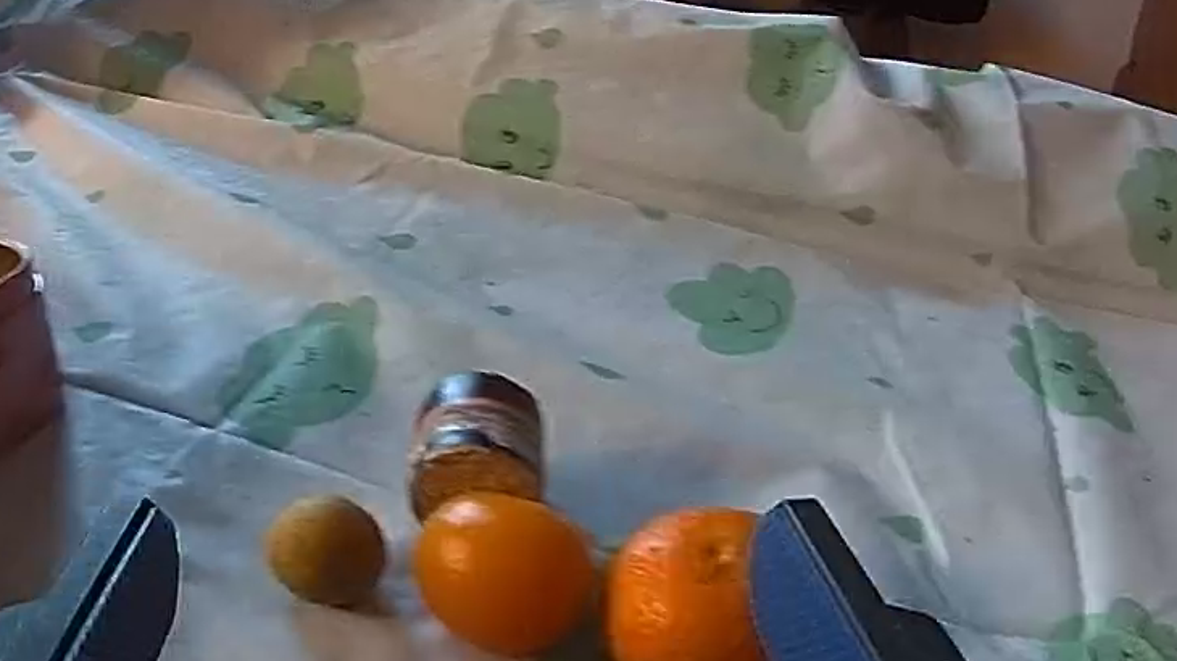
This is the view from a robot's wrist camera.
Q: If x were measured leftward from the right edge, which of the table cloth at (932, 302) and the image centre would have the higher x, the centre or the object?
Options: the object | the centre
A: the centre
Q: Splitting the photo down the middle, which half would be wrong to throw away if the small yellow fruit at (331, 547) is needed, right or left?
Options: right | left
A: left
